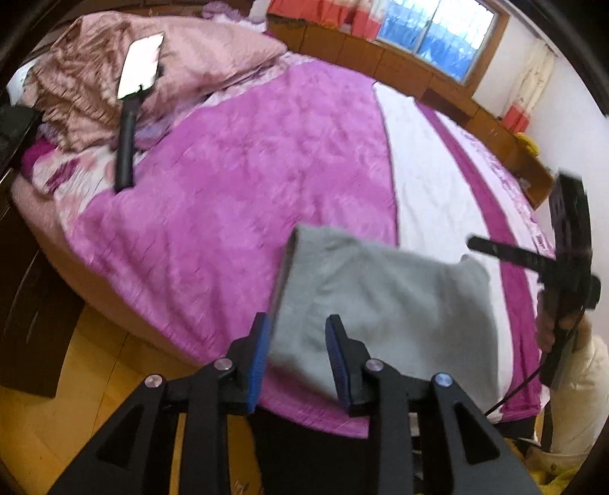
| the point at column 428, row 248 distance from lens | 12.1 inches |
| the point at column 378, row 394 distance from lens | 2.4 inches |
| the point at column 337, row 177 distance from lens | 13.5 inches |
| the point at column 226, row 89 distance from lens | 18.9 inches |
| the point at column 287, row 75 distance from lens | 25.1 inches |
| the point at column 368, row 252 distance from lens | 8.8 inches |
| the point at column 462, row 99 depth from viewpoint | 57.6 inches |
